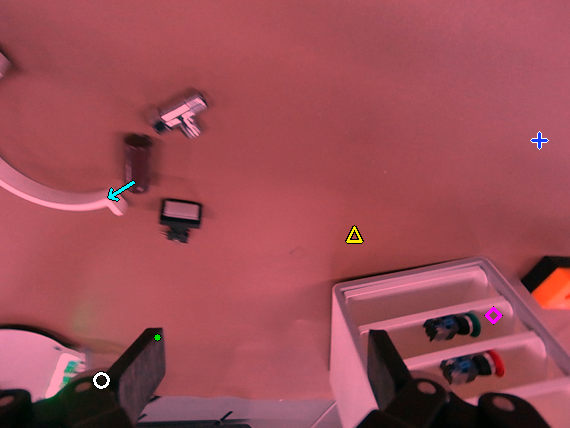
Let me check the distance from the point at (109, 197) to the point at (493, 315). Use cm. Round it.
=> ~59cm
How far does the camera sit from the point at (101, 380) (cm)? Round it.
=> ~11cm
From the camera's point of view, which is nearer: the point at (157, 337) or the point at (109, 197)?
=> the point at (157, 337)
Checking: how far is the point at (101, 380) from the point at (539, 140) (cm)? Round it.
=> ~55cm
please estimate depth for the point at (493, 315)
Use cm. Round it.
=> ~55cm
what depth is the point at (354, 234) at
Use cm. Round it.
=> ~52cm
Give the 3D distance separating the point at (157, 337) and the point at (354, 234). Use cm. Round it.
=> ~41cm
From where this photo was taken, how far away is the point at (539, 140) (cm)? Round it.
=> ~46cm
